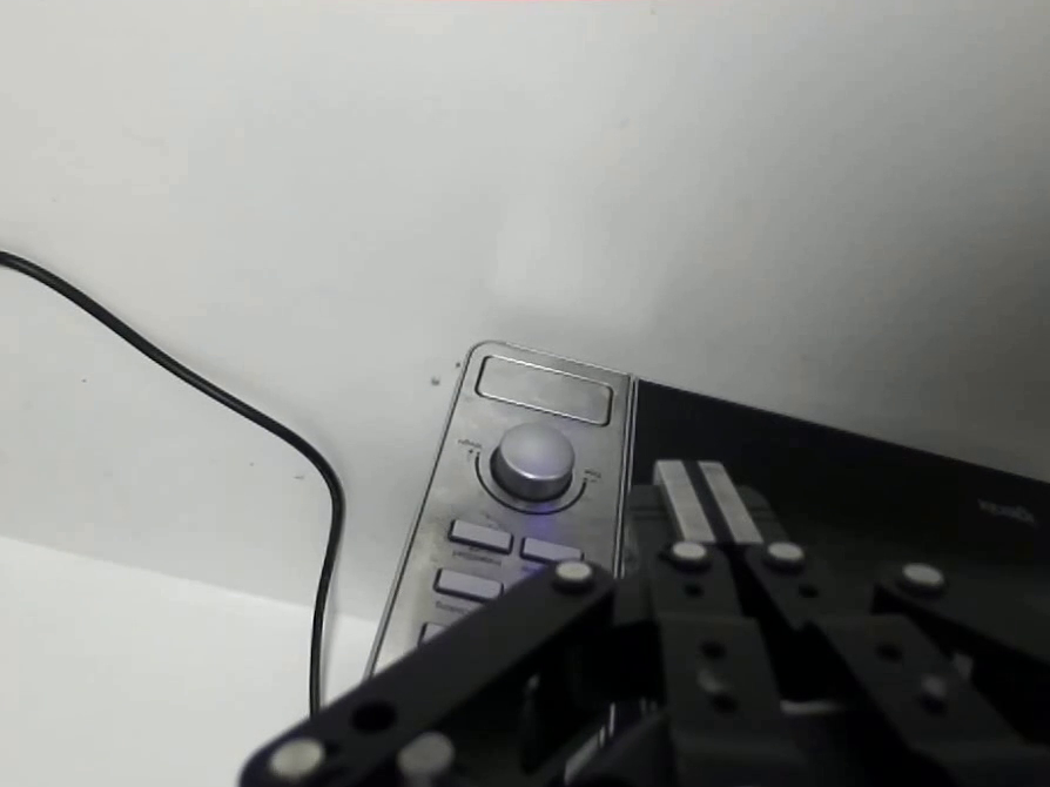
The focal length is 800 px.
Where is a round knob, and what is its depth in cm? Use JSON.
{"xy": [531, 456], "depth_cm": 31.3}
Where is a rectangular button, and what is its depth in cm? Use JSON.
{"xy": [475, 535], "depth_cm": 29.4}
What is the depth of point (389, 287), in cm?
37.6
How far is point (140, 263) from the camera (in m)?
0.387
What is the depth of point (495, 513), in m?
0.302
